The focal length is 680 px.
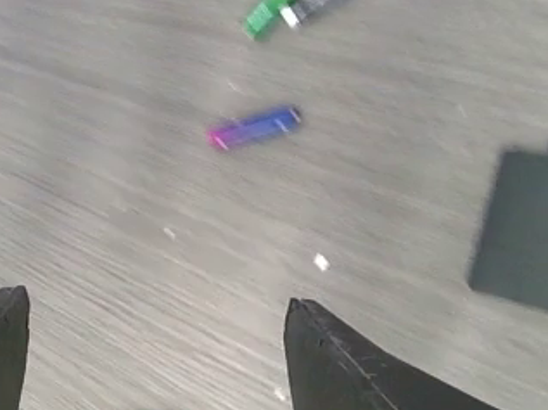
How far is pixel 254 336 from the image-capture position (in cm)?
31.1

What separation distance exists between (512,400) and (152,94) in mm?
214

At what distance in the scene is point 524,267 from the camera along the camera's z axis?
26.4 centimetres

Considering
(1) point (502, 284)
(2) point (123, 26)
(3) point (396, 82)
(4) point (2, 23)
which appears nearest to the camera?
(1) point (502, 284)

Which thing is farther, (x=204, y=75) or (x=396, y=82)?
(x=204, y=75)

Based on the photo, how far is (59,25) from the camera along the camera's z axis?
14.85 inches

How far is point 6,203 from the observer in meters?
0.384

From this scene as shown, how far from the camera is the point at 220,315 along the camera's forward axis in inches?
12.57

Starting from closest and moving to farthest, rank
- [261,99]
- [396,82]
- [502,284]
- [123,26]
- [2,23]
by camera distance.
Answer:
[502,284], [396,82], [261,99], [123,26], [2,23]

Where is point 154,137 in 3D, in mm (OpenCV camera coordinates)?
(-61, -34, 343)

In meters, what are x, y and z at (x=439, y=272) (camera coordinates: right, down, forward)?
(0.064, 0.027, 0.281)

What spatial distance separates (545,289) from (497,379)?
0.039m

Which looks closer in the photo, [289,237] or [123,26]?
[289,237]

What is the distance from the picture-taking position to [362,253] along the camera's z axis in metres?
0.294

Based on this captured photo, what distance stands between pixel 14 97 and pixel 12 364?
0.296m

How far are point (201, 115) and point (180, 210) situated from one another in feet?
0.157

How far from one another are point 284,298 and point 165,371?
2.91 inches

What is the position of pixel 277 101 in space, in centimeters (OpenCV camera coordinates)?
(0.1, -4.7, 31.6)

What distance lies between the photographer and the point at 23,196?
37.8 centimetres

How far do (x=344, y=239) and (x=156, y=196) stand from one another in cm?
10.0

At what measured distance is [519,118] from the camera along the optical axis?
0.898ft

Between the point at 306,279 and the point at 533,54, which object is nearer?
the point at 533,54

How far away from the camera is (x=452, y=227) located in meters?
0.280
